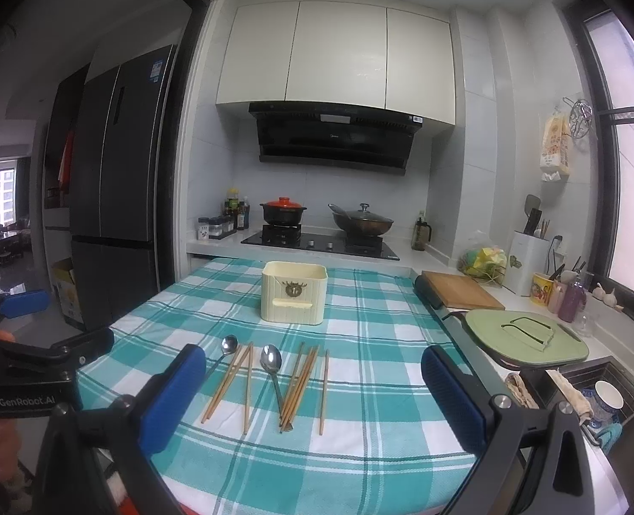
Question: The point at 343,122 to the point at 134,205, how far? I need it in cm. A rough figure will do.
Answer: 114 cm.

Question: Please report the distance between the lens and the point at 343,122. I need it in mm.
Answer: 1248 mm.

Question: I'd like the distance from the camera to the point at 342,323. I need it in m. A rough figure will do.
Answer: 0.66 m.

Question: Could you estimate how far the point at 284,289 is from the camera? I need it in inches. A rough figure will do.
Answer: 24 in.

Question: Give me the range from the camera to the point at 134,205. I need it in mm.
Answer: 1029 mm.

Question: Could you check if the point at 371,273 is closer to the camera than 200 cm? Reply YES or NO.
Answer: YES.

